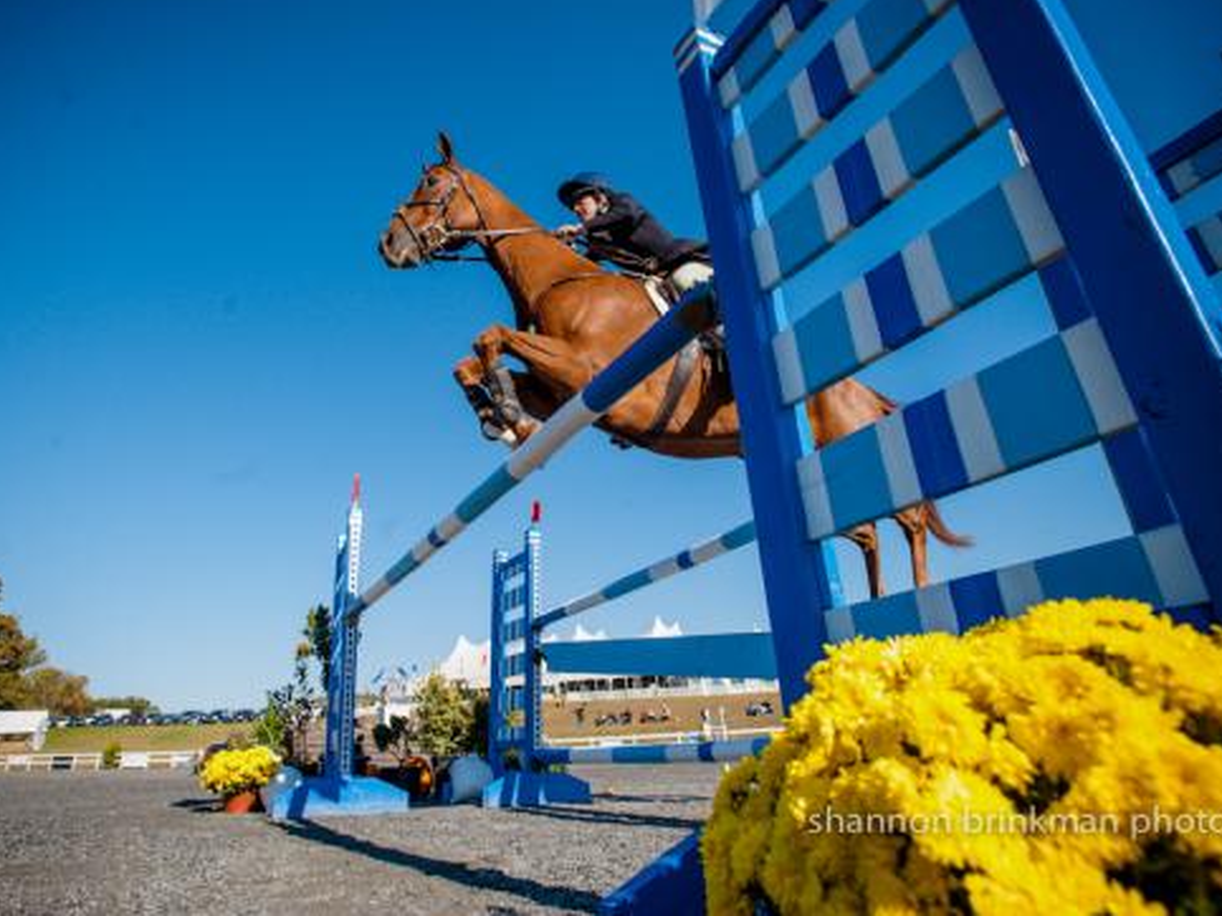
**Question:** Give me a length estimate for the chestnut horse near column 593, row 337. Measure in metres.
**Answer:** 2.81

**Question:** Is the blue and white checkered panel near column 1033, row 585 or the chestnut horse near column 593, row 337 the nearer one?
**Answer:** blue and white checkered panel

**Question:** Now determine: the blue post near column 757, row 385 or the rider near column 628, row 234, which is farther from the camera?
**Answer:** rider

**Question:** Looking at the blue post near column 757, row 385, how wide is it? Measure in metres.
**Answer:** 0.09

